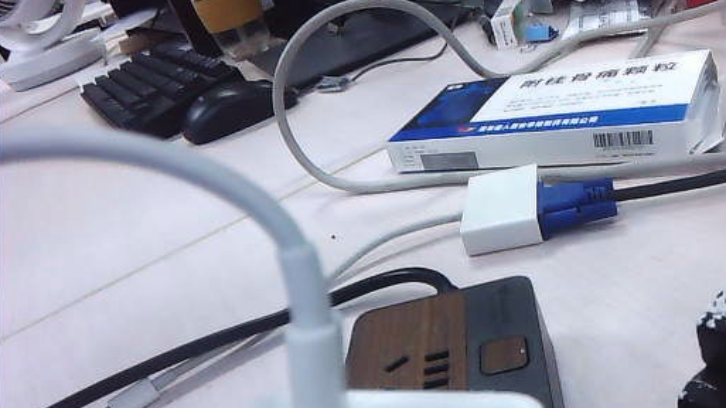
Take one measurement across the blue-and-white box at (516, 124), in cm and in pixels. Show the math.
True span ≈ 20.2 cm
Edges: (390, 141), (721, 98)
Span in the image = √((721 - 390)² + (141 - 98)²) = 334 px
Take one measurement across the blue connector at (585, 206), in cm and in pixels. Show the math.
True span ≈ 3.6 cm
Edges: (539, 210), (615, 204)
Span in the image = √((615 - 539)² + (210 - 204)²) = 76 px
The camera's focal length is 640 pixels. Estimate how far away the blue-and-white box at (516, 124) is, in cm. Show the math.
Depth = focal length · true span / span in the image = 640 · 20.2 / 334 = 38.7 cm
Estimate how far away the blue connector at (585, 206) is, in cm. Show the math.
Depth = focal length · true span / span in the image = 640 · 3.6 / 76 = 30.3 cm
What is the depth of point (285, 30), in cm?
103.9
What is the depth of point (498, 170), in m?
0.395
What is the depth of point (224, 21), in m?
0.909
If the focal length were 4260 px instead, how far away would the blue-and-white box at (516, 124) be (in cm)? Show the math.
Depth = focal length · true span / span in the image = 4260 · 20.2 / 334 = 257.6 cm
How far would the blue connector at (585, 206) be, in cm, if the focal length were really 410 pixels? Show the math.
Depth = focal length · true span / span in the image = 410 · 3.6 / 76 = 19.4 cm
